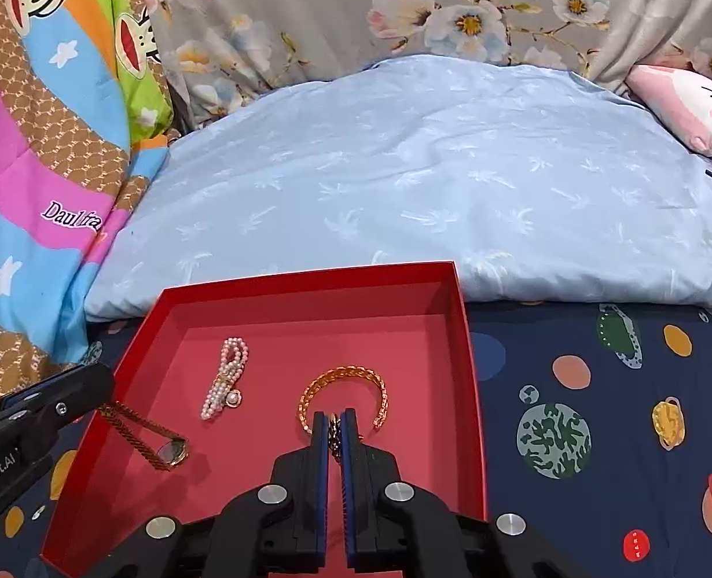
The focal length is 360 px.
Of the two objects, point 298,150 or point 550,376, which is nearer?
point 550,376

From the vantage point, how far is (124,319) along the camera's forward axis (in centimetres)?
35.2

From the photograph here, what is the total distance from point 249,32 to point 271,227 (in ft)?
2.592

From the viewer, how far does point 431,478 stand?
17.6 centimetres

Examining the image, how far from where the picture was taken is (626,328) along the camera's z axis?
0.230 meters

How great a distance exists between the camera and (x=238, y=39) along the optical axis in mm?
773

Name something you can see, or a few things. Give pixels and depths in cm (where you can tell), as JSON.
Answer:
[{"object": "thin gold chain", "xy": [334, 435]}, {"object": "gold watch", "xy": [173, 452]}, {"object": "red tray", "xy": [308, 276], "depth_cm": 26.1}, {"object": "gold bangle", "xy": [332, 376]}, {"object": "pearl bracelet", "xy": [224, 376]}]

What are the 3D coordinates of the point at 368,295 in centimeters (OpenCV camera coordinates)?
(0.9, 0.5, 26.5)

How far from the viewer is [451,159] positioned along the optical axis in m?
0.411

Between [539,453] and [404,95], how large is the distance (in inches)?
29.18

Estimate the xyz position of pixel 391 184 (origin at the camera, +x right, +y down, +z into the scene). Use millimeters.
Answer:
(39, -112, 374)

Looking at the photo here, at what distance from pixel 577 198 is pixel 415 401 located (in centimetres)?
28.2

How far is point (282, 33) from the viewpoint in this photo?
77.1 cm

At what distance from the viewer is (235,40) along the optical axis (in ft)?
2.537

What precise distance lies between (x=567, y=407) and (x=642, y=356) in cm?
9.1

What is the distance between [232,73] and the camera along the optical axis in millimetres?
858

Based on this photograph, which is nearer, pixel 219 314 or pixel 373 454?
pixel 373 454

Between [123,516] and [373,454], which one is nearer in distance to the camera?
[373,454]
